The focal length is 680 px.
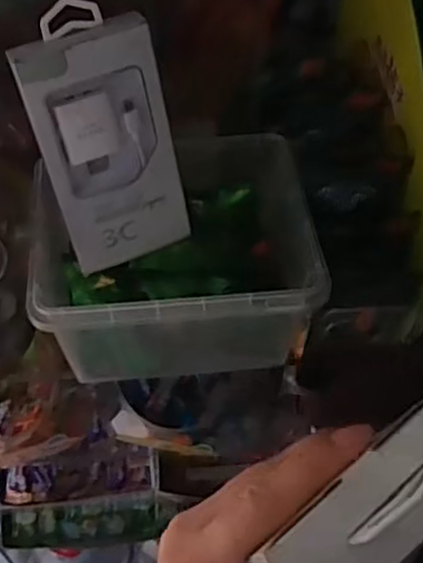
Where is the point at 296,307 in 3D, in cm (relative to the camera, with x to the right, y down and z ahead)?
(5.3, 1.6, 44.5)

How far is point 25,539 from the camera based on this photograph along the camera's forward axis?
0.93 m

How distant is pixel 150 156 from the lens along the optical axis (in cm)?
48.4

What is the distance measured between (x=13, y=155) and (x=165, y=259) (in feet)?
0.53

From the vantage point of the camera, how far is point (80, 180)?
0.48 m

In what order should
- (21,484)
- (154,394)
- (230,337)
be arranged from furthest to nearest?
(21,484), (154,394), (230,337)

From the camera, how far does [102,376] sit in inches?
20.87

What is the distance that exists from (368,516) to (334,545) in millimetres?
15

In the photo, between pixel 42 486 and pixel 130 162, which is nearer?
pixel 130 162

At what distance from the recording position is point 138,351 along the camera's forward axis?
520 mm

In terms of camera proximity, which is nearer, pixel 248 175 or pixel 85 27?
pixel 85 27

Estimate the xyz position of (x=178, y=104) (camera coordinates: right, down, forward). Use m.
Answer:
(-0.031, -0.165, 0.625)

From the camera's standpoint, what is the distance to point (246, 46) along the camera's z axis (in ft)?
2.17

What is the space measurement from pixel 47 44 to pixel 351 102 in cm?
25.7

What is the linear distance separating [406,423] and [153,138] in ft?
0.95

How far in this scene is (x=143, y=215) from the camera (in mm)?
506

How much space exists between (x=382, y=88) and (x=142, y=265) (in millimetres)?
238

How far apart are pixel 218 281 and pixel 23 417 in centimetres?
21.3

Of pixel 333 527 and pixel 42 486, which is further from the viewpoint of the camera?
pixel 42 486

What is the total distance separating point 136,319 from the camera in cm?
44.4

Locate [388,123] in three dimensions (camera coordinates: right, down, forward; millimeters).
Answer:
(140, -126, 545)

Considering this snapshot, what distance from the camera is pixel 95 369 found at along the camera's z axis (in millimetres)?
528

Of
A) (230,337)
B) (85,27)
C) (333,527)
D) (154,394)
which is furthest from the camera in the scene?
(154,394)
